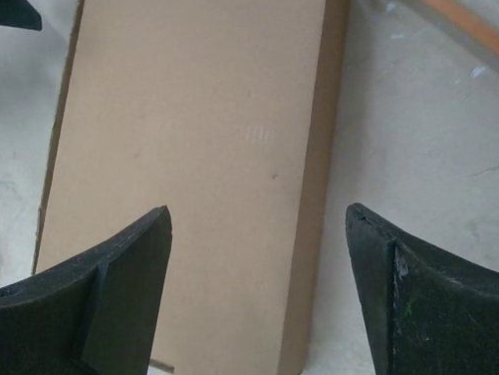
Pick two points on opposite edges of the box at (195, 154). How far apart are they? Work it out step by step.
Real size ≈ 19.3 cm
Edge pixels: (53, 137), (328, 170)
Apparent size = √((328 - 53)² + (170 - 137)²) = 277 px
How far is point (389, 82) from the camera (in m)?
0.255
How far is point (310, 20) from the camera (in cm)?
21.3
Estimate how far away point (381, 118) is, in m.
0.254
